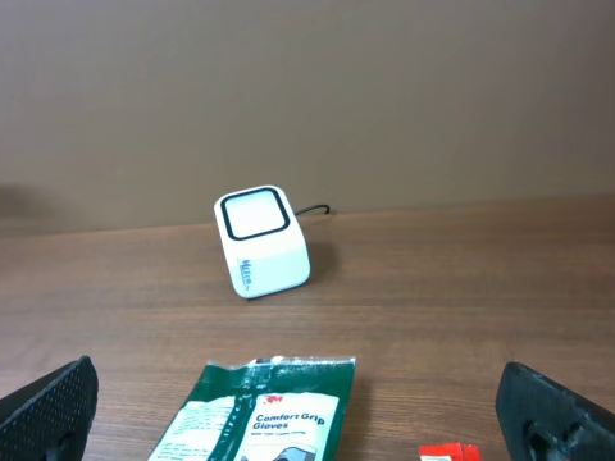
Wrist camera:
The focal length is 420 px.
fingertip-to-pack distance = 0.22 meters
